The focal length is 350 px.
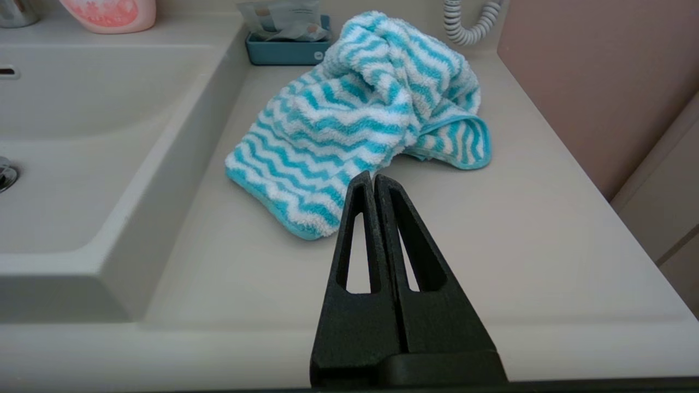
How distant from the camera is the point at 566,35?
1.583 feet

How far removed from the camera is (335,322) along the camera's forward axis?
0.246 feet

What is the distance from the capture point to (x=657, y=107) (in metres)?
0.553

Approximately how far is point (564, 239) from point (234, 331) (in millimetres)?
260

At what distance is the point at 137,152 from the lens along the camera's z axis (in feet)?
1.354

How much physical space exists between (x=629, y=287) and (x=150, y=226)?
347 mm

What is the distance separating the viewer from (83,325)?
0.223m

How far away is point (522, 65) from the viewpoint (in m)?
0.513

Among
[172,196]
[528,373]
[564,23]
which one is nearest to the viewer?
[528,373]

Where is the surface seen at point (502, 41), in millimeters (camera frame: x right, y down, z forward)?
(212, -221, 490)

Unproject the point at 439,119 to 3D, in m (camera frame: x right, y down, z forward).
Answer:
(0.084, -0.075, 0.332)

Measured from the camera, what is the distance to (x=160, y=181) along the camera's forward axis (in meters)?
0.268

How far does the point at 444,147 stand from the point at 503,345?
0.178 metres

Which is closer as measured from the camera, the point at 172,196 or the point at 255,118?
the point at 172,196

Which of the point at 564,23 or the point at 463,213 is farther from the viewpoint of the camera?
the point at 564,23

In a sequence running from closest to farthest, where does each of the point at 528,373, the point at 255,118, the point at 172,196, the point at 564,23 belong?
the point at 528,373 → the point at 172,196 → the point at 255,118 → the point at 564,23

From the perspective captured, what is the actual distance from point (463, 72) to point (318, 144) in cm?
15.0

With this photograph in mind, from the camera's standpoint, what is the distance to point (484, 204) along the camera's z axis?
1.015 ft

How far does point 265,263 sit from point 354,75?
0.167m

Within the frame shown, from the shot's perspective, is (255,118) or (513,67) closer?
(255,118)

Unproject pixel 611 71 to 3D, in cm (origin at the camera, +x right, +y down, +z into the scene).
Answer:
(38.6, -18.9, 51.7)

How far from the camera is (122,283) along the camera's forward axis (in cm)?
21.6

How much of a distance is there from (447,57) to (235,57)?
0.255 m
